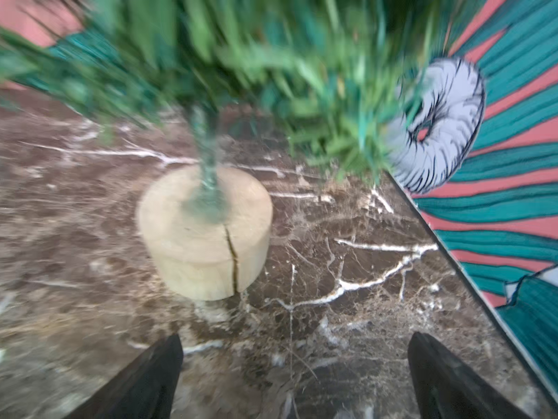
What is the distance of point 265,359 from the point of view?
16.1 cm

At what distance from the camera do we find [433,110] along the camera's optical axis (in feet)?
1.080

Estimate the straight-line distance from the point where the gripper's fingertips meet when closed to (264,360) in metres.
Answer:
0.081

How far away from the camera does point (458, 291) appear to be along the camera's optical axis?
0.704 feet

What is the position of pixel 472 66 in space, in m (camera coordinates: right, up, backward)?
(0.235, 0.162, -0.275)

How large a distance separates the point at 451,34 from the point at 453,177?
173mm

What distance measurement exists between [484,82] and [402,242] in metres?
0.200

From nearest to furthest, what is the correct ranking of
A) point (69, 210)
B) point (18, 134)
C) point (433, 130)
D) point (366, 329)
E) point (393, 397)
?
point (393, 397) → point (366, 329) → point (69, 210) → point (18, 134) → point (433, 130)

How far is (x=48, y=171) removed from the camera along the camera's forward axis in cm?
24.6

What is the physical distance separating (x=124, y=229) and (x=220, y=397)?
0.499 feet

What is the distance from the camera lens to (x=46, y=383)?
0.140 meters

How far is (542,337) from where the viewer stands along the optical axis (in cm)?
21.4

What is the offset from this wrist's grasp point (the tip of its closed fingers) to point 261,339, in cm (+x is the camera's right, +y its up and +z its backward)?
(-1.8, -3.5, -7.5)

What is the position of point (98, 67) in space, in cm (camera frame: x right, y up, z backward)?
(-6.3, 4.6, -8.7)

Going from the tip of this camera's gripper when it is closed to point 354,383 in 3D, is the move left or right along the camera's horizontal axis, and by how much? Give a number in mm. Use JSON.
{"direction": "right", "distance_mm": 47}

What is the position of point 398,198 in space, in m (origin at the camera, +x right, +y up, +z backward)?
(0.154, 0.012, -0.293)

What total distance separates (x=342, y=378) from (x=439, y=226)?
0.866ft

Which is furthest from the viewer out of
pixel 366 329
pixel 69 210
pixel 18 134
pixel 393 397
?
pixel 18 134

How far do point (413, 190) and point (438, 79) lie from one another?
151mm

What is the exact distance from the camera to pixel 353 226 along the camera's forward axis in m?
0.251

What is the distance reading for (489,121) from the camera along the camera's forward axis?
258 millimetres

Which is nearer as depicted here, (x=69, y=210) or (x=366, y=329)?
(x=366, y=329)

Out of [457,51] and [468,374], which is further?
[457,51]

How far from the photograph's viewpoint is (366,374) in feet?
0.528

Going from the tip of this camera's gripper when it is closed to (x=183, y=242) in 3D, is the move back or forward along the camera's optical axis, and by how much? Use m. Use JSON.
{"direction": "forward", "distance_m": 0.061}

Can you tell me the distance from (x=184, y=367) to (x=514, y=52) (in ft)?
1.314

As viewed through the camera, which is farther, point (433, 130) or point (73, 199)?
point (433, 130)
